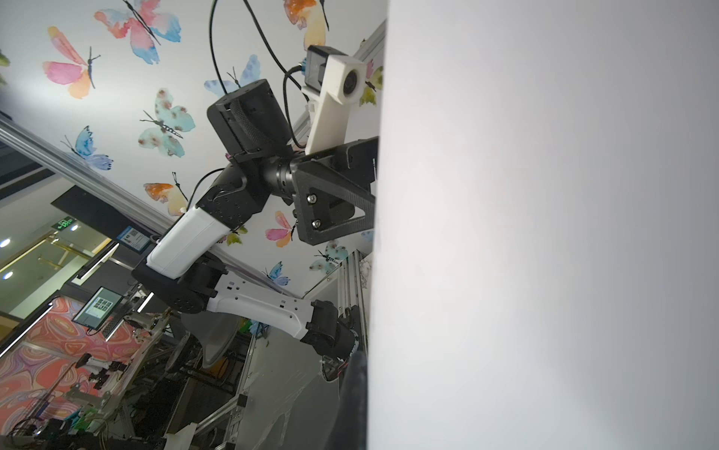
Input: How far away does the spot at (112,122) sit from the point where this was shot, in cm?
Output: Its depth is about 58.7 centimeters.
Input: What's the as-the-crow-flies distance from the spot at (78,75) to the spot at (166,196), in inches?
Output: 11.0 inches
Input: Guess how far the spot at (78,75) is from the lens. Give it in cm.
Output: Somewhere near 53.8 centimeters.
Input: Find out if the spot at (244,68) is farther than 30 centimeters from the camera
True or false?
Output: true
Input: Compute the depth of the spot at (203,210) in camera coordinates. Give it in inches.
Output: It's roughly 11.8 inches from the lens.
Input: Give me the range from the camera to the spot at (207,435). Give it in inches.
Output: 33.3 inches from the camera.
